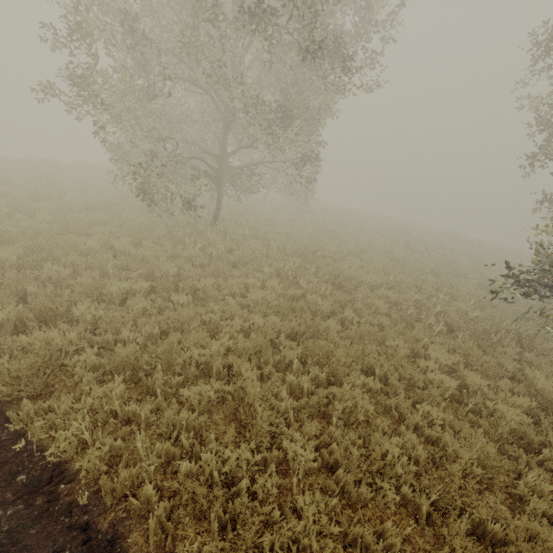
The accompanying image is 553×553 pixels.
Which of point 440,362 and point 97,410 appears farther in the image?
point 440,362

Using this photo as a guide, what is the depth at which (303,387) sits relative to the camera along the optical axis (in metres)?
4.89

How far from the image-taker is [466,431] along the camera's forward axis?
4.55 meters

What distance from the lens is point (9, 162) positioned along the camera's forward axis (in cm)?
1788

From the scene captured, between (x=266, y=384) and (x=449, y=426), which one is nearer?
(x=266, y=384)

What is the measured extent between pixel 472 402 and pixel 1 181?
64.9ft

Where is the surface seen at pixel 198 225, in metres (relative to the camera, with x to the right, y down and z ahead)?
(-3.52, -2.28, 12.45)

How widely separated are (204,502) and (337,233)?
17.3 m

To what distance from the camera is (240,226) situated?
13422 mm

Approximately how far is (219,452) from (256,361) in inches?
76.2

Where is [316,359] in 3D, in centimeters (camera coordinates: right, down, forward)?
(81, 167, 560)

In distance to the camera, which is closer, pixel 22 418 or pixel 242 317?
pixel 22 418

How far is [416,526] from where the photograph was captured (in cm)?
306

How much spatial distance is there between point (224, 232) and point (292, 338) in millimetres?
6964

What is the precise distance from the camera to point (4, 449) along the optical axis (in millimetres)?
3256

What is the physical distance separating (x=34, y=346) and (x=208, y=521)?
11.0 feet

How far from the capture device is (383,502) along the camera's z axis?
3.45 metres

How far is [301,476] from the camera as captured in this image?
3.49 meters

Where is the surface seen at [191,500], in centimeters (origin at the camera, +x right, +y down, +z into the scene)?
(-89, 234, 288)

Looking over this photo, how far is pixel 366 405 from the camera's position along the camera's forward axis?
4.29m

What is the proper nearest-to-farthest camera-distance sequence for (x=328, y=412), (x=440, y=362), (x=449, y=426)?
1. (x=328, y=412)
2. (x=449, y=426)
3. (x=440, y=362)

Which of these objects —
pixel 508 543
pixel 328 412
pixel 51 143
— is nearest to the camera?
pixel 508 543
